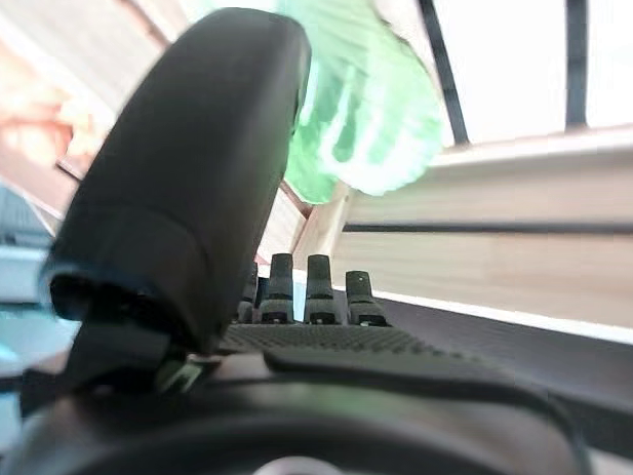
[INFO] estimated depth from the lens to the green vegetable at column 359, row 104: 201 mm
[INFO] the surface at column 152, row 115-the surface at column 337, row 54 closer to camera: the surface at column 152, row 115
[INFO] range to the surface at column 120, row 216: 46 mm
